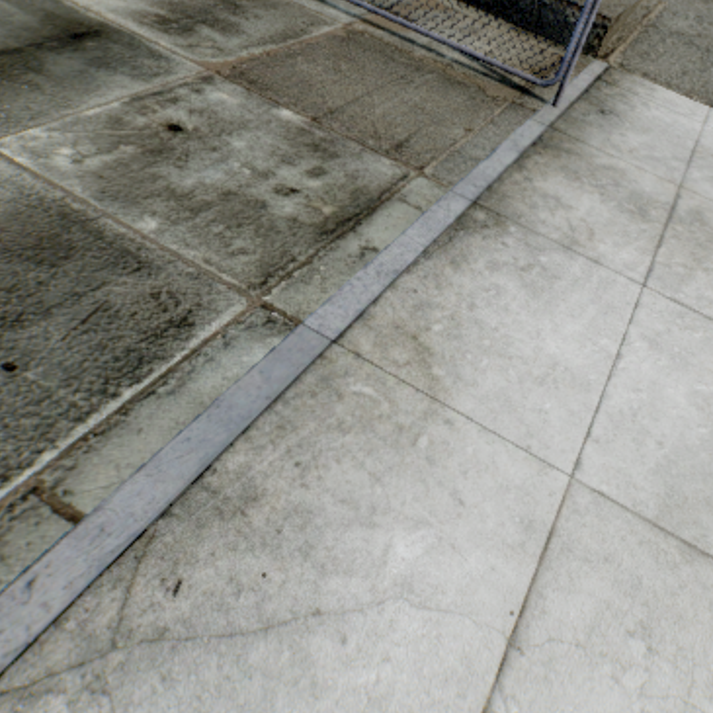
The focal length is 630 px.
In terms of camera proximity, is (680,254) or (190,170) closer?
(190,170)

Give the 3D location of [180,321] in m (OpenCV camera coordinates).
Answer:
(-0.83, -0.19, 3.14)

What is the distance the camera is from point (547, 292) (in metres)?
3.81

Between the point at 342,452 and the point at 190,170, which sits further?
the point at 190,170

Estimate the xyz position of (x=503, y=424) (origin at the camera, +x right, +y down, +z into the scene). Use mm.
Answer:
(726, 323, 3020)

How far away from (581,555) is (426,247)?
2068mm

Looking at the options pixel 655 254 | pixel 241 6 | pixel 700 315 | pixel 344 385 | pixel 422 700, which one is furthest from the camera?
pixel 241 6

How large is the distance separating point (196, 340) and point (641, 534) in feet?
7.29

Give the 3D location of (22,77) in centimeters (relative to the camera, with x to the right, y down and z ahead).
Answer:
(-225, -193, 441)

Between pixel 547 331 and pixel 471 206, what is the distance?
4.12ft

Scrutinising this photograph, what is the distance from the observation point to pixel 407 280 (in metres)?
3.65

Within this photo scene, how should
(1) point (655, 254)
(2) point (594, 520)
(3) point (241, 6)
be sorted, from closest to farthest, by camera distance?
(2) point (594, 520) → (1) point (655, 254) → (3) point (241, 6)

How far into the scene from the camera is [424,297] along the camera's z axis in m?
3.56

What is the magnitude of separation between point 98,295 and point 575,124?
4678 mm

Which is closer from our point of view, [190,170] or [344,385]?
[344,385]

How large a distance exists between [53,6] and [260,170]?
2731 mm

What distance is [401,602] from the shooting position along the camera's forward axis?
238cm

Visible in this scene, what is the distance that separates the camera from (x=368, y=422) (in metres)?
2.90

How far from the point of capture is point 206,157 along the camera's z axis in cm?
415

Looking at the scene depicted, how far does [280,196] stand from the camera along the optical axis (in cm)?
400

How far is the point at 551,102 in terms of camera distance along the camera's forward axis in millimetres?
5999

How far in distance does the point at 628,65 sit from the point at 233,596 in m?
7.74

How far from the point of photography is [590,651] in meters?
2.35
